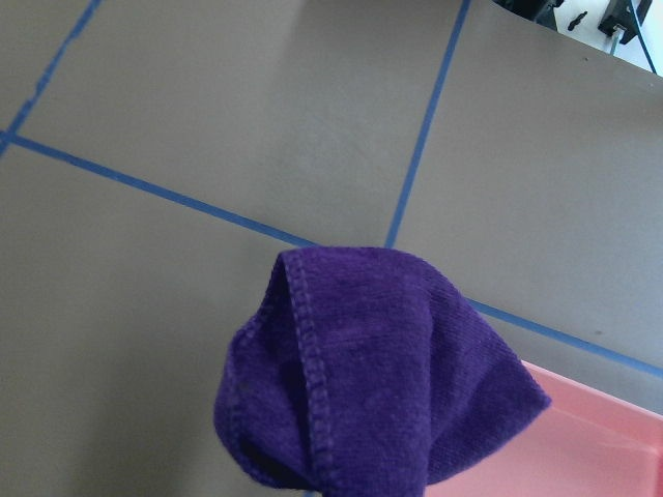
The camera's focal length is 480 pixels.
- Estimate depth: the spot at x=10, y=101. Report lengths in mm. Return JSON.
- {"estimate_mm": 489}
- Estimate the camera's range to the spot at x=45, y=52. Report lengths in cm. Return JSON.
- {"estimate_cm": 51.0}
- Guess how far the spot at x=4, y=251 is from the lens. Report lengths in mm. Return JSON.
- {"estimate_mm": 452}
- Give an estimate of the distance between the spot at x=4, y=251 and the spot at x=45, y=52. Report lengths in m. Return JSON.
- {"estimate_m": 0.220}
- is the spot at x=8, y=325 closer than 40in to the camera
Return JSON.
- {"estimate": true}
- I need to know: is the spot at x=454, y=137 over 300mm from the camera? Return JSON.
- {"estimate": true}
